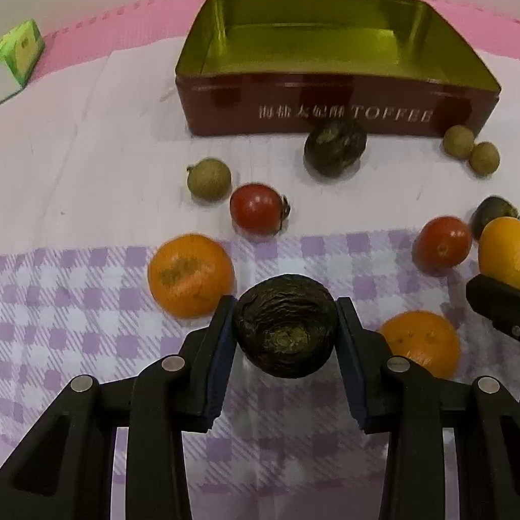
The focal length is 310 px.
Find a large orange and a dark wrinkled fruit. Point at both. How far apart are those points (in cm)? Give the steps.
Large orange: pixel (511, 258), depth ≈ 11.0 cm
Dark wrinkled fruit: pixel (283, 320), depth ≈ 10.4 cm
Offset across the image ≈ 10.2 cm
Depth offset = 11.0 - 10.4 = 0.6 cm
Distance = √(offset across the image² + depth offset²) = √(10.2² + 0.6²) = 10.2 cm
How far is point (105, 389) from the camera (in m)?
0.068
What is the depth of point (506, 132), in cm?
22.4
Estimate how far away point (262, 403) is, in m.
0.132
